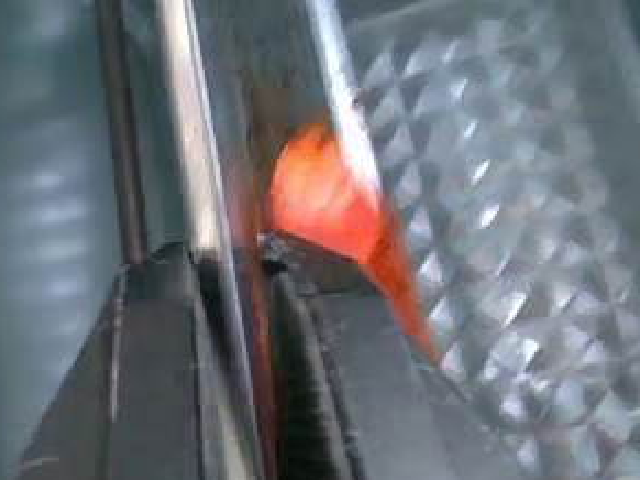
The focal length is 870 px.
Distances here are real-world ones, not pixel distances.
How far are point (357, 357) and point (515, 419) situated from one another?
0.588 ft

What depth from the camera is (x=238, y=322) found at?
0.278 feet

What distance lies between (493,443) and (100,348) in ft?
0.10

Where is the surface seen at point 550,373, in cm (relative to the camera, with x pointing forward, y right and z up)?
(24.3, 5.9, -3.5)

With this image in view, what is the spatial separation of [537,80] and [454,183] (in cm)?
3.8

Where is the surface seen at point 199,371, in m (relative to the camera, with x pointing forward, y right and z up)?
(0.070, -0.010, -0.011)

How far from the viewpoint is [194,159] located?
92 mm

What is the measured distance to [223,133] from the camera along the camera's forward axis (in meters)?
0.10

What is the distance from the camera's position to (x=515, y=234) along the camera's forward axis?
0.25 metres

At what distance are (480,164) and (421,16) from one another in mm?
53

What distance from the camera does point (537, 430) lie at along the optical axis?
0.790ft

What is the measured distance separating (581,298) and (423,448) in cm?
18.9

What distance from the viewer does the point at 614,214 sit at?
9.86 inches

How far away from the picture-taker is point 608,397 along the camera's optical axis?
24.0cm

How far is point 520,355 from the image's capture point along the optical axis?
24.5cm

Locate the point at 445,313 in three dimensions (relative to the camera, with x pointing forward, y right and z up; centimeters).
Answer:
(25.6, 3.4, -2.1)

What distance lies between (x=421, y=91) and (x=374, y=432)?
0.22 meters

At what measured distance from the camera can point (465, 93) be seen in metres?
0.27
